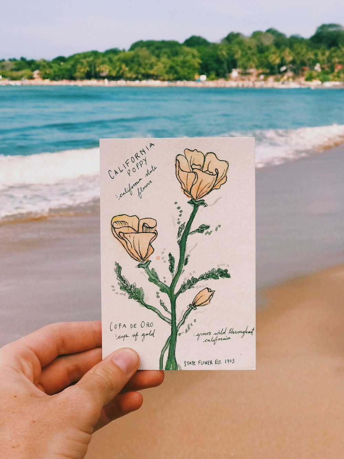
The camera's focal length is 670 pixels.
farther from camera: point (214, 375) or point (128, 174)? Answer in a sentence.

Looking at point (214, 375) and point (128, 174), the one further back is point (214, 375).

From the viewpoint of this shot, is the greeting card near (179, 251) under 0.2 m away? Write 1 for yes and 0 for no.

0

How far does point (165, 358) lie from the point of view of this shot? In m, please. Answer in a sentence.

The estimated depth of point (165, 358) from the camera is 0.440 m.

how about point (173, 193), is it farther than 0.2 m from the camera
Write 1 for yes and 0 for no.

1

